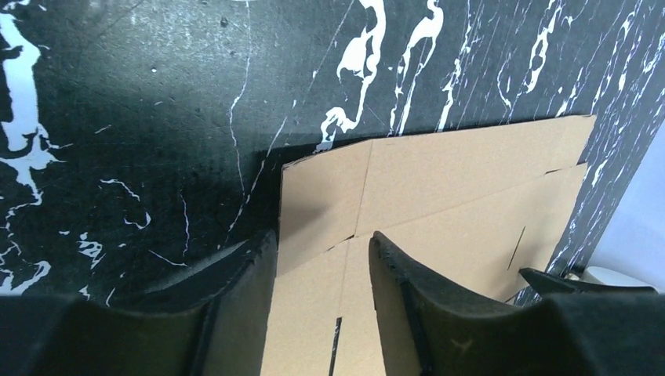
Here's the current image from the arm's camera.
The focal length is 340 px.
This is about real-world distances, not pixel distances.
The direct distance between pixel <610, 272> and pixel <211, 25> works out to 78.4 centimetres.
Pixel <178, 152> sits 11.9 centimetres from the camera.
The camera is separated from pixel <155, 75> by 10.5 centimetres.
